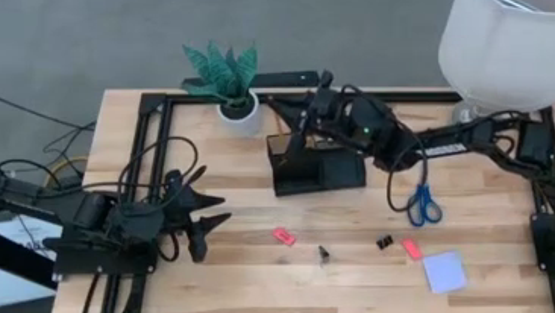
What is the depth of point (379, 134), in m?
0.851
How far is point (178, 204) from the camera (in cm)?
85.0
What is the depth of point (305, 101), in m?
0.879
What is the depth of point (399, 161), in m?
0.870
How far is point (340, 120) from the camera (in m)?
0.870
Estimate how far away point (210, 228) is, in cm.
94.0
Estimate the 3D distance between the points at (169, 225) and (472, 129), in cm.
55.8
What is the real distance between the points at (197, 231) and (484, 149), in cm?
52.1
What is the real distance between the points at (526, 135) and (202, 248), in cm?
58.1
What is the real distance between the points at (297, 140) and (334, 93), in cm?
10.2
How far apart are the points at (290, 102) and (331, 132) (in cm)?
9.6
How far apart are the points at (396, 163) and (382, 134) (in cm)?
6.5
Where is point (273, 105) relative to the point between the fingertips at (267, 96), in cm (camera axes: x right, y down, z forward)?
1.2, 1.7, -0.3
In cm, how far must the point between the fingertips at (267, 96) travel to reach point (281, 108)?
3.8
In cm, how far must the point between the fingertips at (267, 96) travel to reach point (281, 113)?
3.9
